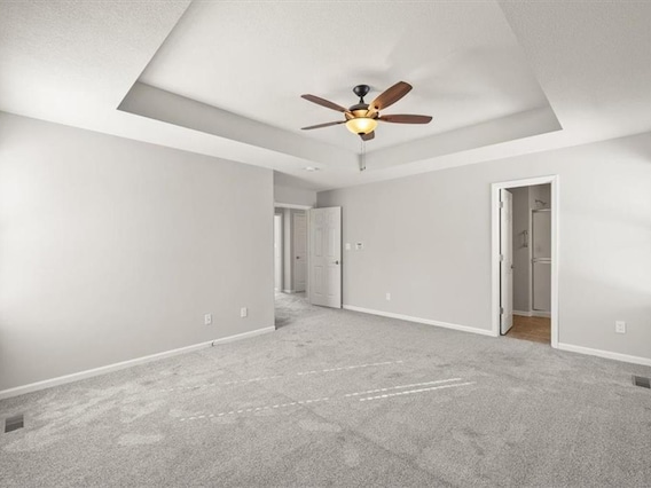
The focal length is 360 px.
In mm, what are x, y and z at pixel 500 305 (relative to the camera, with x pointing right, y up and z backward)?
(2318, -814, -4766)

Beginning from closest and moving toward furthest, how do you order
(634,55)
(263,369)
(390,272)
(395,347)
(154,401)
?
1. (634,55)
2. (154,401)
3. (263,369)
4. (395,347)
5. (390,272)

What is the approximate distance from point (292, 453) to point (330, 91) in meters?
2.82

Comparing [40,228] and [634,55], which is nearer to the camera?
[634,55]

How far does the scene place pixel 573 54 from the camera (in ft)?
6.88

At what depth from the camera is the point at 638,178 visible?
3.63 m

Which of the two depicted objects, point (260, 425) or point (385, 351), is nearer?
point (260, 425)

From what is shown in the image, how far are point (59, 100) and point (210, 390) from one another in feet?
8.53

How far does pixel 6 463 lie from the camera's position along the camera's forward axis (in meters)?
2.11

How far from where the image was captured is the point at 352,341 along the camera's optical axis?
4.52 metres

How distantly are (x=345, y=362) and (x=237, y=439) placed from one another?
1617mm

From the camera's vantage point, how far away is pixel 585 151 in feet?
13.0

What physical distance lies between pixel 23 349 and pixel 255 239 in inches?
103

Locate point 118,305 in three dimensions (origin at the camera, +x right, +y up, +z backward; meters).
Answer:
(-2.09, -0.62, -3.67)

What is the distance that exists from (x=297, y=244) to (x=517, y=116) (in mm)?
6058

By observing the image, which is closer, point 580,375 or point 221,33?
point 221,33

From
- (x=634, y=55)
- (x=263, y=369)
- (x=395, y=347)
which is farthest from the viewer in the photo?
(x=395, y=347)

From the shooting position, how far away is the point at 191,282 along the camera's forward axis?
4.26 meters

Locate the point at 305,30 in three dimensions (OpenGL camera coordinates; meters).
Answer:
(-0.13, 1.36, -2.30)

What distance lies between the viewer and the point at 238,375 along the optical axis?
3443mm

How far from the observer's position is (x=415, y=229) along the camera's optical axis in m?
5.58

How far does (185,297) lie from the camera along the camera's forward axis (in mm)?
4196

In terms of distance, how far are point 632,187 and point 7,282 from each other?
5878 mm
